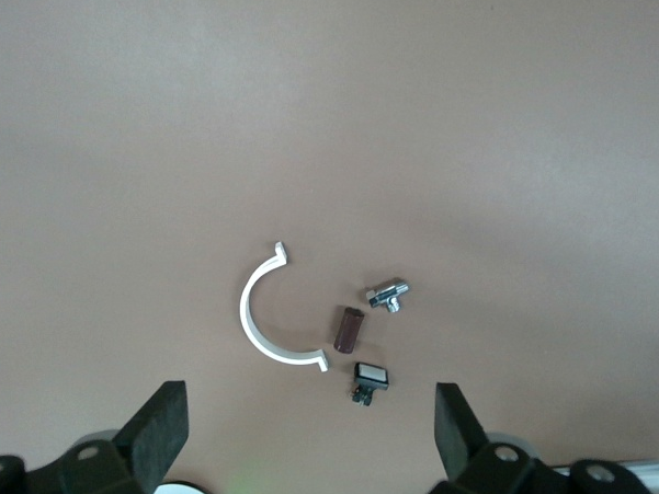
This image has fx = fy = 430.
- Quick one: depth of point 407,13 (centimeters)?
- 52.1 cm.
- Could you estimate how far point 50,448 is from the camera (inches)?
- 27.1 in.
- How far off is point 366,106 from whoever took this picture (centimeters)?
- 54.9 cm.
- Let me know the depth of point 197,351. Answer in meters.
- 0.641 m.
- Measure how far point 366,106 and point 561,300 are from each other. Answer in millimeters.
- 399 mm.
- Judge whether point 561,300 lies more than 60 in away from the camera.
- No.
